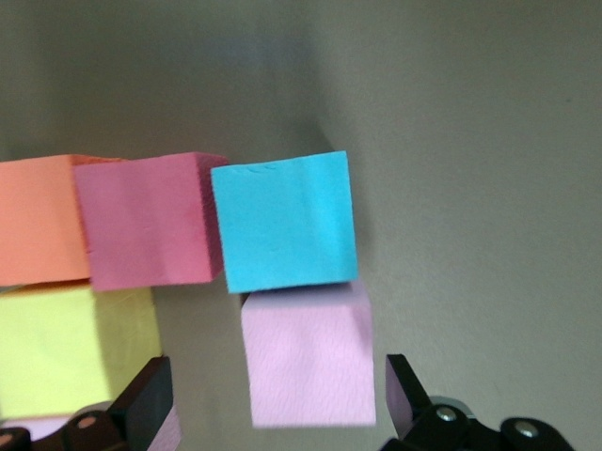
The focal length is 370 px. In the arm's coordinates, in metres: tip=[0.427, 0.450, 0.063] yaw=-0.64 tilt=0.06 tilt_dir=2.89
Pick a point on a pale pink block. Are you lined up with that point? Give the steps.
Pale pink block: at (308, 335)
Where the gripper would land: (279, 359)
Error right in the picture ≈ 0.012 m
Error up in the picture ≈ 0.012 m
Picture right, in the arm's axes = (cos(yaw), sin(yaw)) = (cos(-0.64), sin(-0.64)) = (0.802, -0.597)
Picture up, in the arm's axes = (-sin(yaw), cos(yaw)) = (0.597, 0.802)
Move = error right × picture right + error up × picture up = 0.012 × (0.802, -0.597) + 0.012 × (0.597, 0.802) = (0.017, 0.002) m
Goal = tip + move = (0.427, 0.450) + (0.017, 0.002) = (0.444, 0.452) m
Length of the move = √(0.017² + 0.002²) = 0.017 m
Lined up (within 0.02 m)? 0.017 < 0.02, so yes
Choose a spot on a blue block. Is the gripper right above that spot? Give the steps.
Blue block: at (285, 215)
Where the gripper would land: (279, 359)
Error right in the picture ≈ 0.003 m
Error up in the picture ≈ 0.065 m
Picture right, in the arm's axes = (cos(yaw), sin(yaw)) = (cos(-0.64), sin(-0.64)) = (0.802, -0.597)
Picture up, in the arm's axes = (-sin(yaw), cos(yaw)) = (0.597, 0.802)
Move = error right × picture right + error up × picture up = 0.003 × (0.802, -0.597) + 0.065 × (0.597, 0.802) = (0.041, 0.050) m
Goal = tip + move = (0.427, 0.450) + (0.041, 0.050) = (0.468, 0.500) m
Length of the move = √(0.041² + 0.050²) = 0.065 m
Lined up (within 0.02 m)? 0.065 ≥ 0.02, so no
